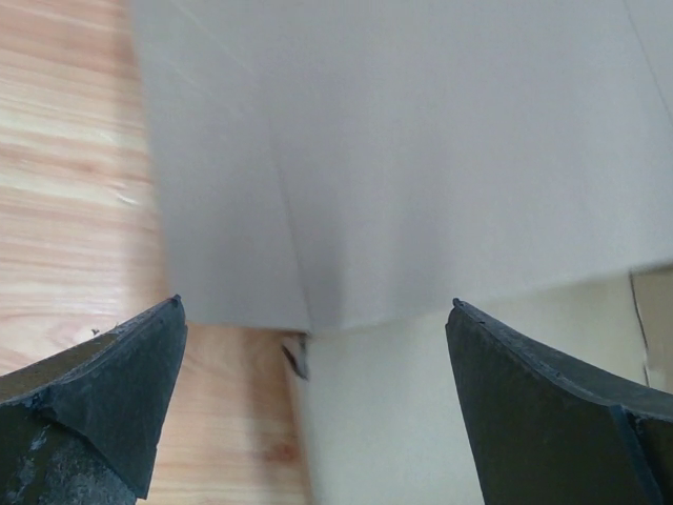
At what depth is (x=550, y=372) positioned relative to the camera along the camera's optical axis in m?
0.090

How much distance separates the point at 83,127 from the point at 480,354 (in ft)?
0.681

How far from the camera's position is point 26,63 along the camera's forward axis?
0.687 ft

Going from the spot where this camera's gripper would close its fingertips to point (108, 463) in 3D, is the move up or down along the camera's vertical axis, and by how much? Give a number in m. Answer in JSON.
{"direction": "down", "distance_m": 0.025}

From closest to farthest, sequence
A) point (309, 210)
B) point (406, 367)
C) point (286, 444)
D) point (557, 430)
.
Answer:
1. point (557, 430)
2. point (309, 210)
3. point (286, 444)
4. point (406, 367)

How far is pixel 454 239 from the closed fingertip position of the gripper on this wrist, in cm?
10.1

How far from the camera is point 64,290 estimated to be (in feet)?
0.701

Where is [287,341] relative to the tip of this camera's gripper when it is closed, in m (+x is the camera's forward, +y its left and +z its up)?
(0.099, 0.020, -0.030)

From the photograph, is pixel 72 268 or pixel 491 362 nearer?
pixel 491 362

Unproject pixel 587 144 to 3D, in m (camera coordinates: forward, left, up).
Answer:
(0.264, -0.143, 0.062)

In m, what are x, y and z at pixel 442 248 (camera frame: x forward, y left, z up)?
(0.220, -0.051, 0.002)

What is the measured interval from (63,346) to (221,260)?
0.096 metres

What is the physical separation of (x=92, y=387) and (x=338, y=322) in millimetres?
123

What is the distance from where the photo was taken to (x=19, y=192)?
0.682 ft

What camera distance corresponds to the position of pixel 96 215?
218 millimetres

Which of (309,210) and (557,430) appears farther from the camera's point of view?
(309,210)

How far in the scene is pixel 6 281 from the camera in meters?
0.206

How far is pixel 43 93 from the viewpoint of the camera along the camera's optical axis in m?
0.211

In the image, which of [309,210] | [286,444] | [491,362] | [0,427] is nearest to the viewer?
[0,427]

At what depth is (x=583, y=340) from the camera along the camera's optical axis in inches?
12.22

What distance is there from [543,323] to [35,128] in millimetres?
311

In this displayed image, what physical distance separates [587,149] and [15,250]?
0.305 m

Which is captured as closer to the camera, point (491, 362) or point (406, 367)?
point (491, 362)

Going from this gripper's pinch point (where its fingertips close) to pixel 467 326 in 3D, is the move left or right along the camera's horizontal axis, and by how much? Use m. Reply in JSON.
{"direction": "right", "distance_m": 0.044}

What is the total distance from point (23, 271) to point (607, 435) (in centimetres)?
23.6

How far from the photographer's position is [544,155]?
9.99 inches

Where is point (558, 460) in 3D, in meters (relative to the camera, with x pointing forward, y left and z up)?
(0.082, -0.040, -0.037)
